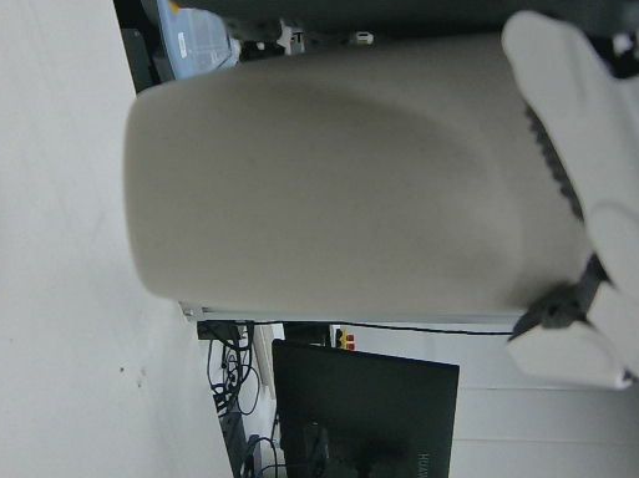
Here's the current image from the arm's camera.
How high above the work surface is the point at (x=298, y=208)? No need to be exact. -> 22 cm
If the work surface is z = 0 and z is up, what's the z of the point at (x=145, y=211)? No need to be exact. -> 19 cm
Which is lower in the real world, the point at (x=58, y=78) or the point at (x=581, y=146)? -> The point at (x=58, y=78)
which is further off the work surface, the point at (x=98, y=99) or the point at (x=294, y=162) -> The point at (x=294, y=162)
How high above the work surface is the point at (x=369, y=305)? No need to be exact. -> 23 cm
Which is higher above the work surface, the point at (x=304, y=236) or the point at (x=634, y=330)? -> The point at (x=634, y=330)
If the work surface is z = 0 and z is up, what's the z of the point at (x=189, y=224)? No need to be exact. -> 20 cm
